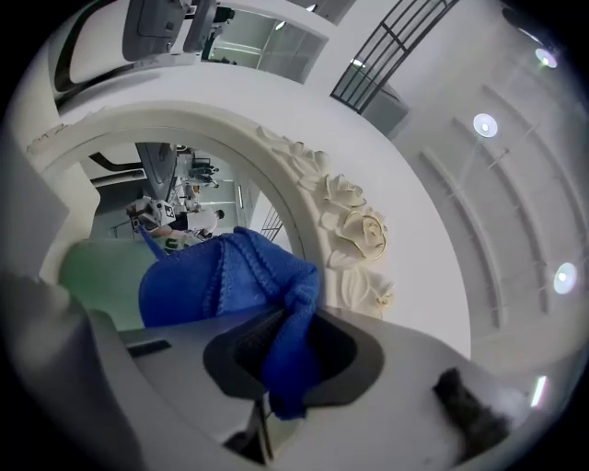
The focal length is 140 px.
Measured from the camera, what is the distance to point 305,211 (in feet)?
0.463

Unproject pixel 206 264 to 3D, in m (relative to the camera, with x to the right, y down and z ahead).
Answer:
(-0.076, 0.025, 0.104)

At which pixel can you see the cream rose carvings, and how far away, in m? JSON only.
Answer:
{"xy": [354, 229], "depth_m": 0.129}

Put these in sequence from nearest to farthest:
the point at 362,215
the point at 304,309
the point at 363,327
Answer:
the point at 363,327, the point at 304,309, the point at 362,215

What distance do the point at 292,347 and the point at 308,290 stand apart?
4.1 centimetres

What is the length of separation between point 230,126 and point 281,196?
130 millimetres

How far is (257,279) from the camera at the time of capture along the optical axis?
105mm

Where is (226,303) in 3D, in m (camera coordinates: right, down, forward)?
(-0.052, 0.051, 0.092)

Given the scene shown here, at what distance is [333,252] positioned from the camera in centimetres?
12.2

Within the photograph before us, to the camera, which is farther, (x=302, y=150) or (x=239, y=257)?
(x=302, y=150)

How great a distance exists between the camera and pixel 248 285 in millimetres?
102

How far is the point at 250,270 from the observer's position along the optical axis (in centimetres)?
10.6

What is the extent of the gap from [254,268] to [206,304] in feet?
0.169

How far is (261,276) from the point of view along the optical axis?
0.105 metres

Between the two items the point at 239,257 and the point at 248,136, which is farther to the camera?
the point at 248,136

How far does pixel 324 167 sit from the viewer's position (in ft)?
0.529

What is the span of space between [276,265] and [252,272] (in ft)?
0.066

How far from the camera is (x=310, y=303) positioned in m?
0.094
